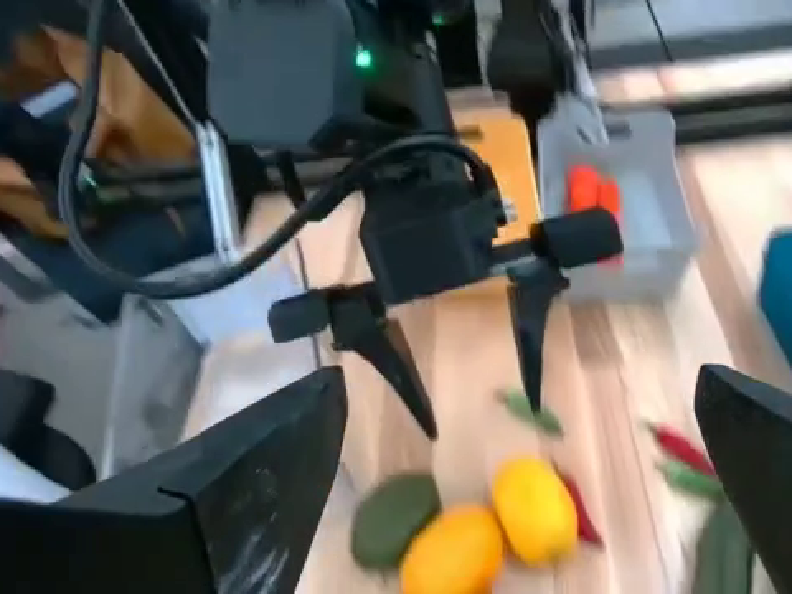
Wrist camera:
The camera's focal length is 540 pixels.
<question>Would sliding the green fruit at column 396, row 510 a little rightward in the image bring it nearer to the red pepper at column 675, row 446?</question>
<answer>Yes</answer>
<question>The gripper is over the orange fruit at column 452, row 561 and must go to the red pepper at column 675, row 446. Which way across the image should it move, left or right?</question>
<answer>Right</answer>
